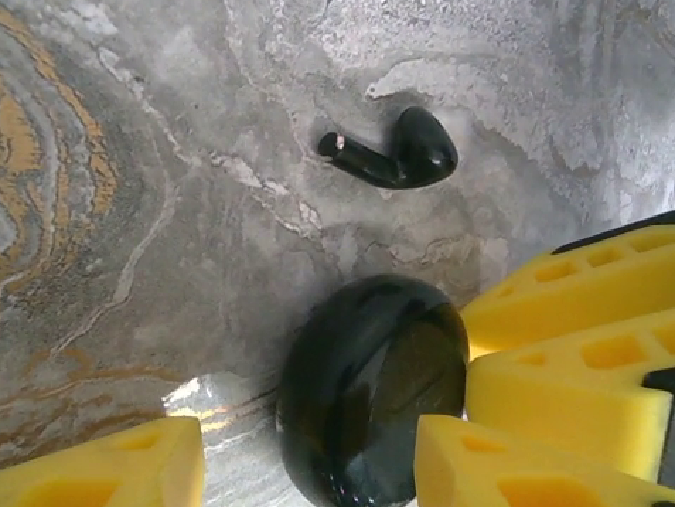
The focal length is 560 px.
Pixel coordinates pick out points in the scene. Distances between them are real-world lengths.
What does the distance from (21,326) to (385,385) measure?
0.06 meters

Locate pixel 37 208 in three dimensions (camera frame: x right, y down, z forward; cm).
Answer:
(-4.1, -0.6, 7.4)

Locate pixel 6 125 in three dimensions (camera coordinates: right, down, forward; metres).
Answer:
(-0.043, -0.017, 0.069)

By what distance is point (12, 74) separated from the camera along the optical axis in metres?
0.07

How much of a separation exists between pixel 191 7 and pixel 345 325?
6.0 cm

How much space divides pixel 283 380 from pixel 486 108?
8.7 centimetres

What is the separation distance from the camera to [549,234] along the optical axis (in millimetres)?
182

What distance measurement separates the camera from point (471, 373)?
0.12 metres

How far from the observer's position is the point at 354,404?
0.10 metres

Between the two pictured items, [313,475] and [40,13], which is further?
[313,475]

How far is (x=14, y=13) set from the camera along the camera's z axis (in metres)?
0.07

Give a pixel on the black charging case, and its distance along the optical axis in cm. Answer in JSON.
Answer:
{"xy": [364, 385], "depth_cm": 10.1}

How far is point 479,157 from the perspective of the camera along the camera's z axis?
14.6 centimetres

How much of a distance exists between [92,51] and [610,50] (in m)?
0.17

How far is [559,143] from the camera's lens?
0.574 feet

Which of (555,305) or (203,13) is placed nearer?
(203,13)

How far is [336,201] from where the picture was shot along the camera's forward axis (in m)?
0.11

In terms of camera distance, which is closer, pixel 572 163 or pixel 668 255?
pixel 668 255
